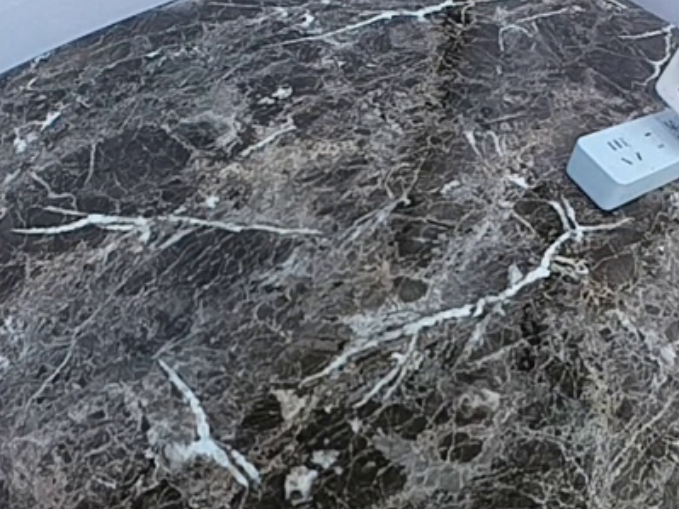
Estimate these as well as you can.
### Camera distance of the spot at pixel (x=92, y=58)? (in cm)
around 39.7 centimetres

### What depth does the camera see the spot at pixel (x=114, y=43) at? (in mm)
around 412 millimetres

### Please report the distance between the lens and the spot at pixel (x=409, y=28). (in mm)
around 456 millimetres

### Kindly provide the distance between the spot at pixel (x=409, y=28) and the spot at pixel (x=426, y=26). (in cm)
around 1.6 centimetres

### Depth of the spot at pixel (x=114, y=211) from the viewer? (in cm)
around 30.3 centimetres

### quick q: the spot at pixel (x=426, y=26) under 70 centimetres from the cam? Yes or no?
yes

